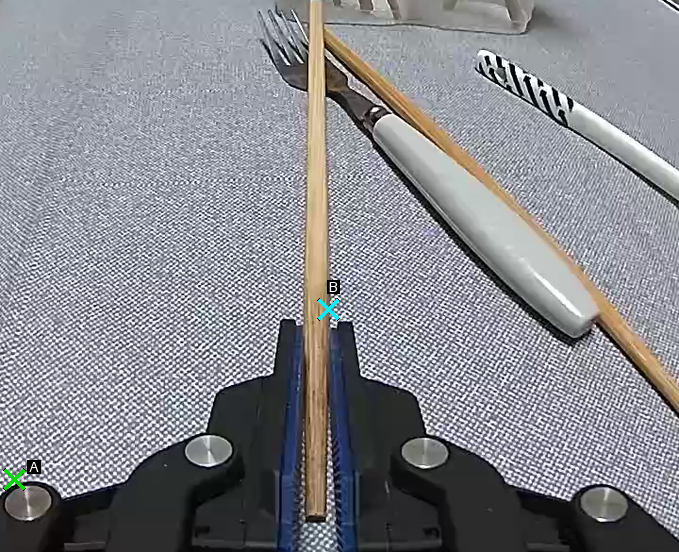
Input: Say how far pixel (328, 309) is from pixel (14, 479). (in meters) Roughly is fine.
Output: Estimated: 0.08 m.
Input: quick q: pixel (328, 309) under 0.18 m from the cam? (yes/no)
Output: yes
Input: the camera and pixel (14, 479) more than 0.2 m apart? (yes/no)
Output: no
